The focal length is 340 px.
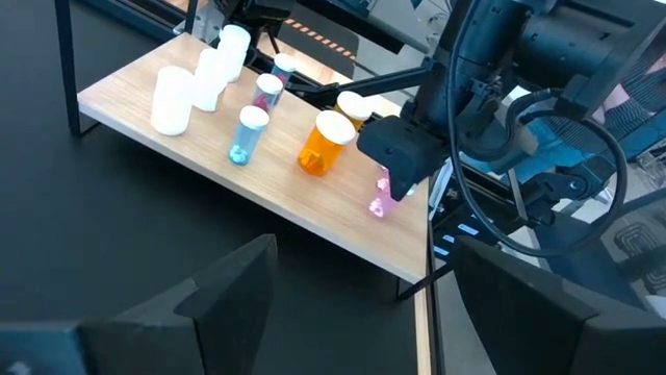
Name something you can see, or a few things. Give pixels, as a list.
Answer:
- pink bottle (384, 198)

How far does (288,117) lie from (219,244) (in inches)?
7.46

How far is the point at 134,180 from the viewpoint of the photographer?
33.7cm

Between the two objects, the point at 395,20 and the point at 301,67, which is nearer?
the point at 301,67

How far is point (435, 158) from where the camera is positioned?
275mm

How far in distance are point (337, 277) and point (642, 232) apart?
1.763 metres

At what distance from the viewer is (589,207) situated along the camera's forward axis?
1.716 m

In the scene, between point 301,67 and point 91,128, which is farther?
point 301,67

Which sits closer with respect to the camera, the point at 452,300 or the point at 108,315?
the point at 108,315

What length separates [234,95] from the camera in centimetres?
41.6

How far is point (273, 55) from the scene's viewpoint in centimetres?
61.2

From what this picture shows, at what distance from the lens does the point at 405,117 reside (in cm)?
30.6

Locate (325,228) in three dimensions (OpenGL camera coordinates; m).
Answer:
(-0.011, -0.040, -0.359)

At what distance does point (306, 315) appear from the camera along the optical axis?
0.339 m

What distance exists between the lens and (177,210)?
0.340m

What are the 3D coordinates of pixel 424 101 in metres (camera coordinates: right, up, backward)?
(0.077, 0.077, -0.292)

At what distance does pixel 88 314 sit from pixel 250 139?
19.4 cm

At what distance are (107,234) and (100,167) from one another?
0.076 meters
